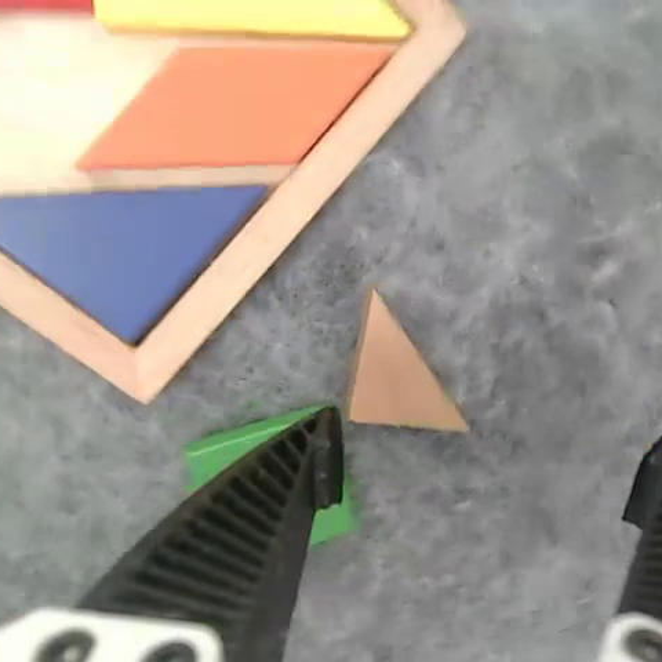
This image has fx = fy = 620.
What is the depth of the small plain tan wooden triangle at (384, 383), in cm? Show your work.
Physical span ≈ 2.4 cm
Edge pixels: (347, 410), (421, 359)
Span in pixels = √((421 - 347)² + (410 - 359)²) = 90 px
Distance from the camera = focal length × physical span / span in pixels = 620 × 2.4 / 90 = 16.5 cm
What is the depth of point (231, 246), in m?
0.15
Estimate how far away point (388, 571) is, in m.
0.18
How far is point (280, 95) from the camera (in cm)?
15.0
